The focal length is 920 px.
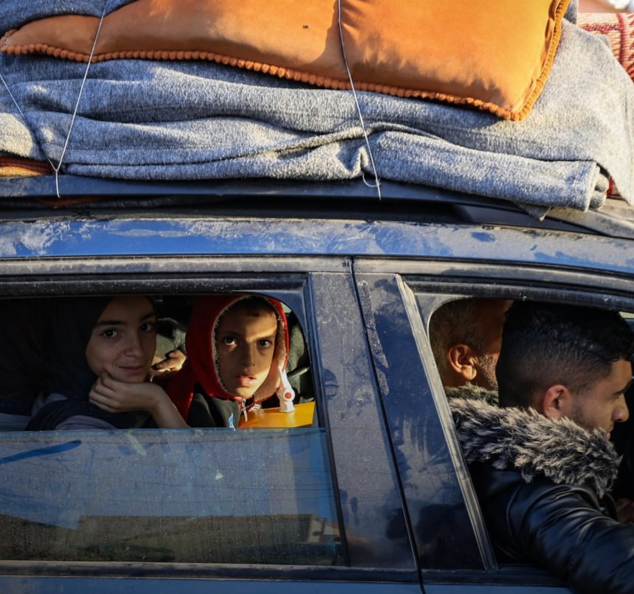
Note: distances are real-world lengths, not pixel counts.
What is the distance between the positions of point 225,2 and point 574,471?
110 cm

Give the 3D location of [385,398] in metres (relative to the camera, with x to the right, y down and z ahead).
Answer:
(0.11, 0.17, 1.53)

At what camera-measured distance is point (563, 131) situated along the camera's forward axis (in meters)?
1.74

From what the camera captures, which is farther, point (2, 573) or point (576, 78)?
point (576, 78)

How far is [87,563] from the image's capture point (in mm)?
1556

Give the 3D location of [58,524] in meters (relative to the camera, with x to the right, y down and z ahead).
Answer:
(-0.45, 0.40, 1.61)

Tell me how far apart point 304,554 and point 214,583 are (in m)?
0.16

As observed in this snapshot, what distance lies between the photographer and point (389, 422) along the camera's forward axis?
152cm

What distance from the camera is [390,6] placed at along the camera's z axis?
179 cm

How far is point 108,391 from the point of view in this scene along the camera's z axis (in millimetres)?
2033

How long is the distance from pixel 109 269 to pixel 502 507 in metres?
0.80

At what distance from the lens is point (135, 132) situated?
1.75 metres

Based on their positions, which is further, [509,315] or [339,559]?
[509,315]

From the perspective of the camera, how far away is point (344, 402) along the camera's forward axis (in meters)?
1.54

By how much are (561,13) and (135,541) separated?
4.32 ft

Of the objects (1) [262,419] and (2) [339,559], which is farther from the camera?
(1) [262,419]

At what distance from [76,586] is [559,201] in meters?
1.06

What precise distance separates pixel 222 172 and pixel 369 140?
0.93 ft

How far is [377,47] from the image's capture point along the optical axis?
1740mm

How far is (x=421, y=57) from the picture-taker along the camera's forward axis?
5.65ft

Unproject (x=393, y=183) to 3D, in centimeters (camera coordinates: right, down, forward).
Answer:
(14, -21, 172)
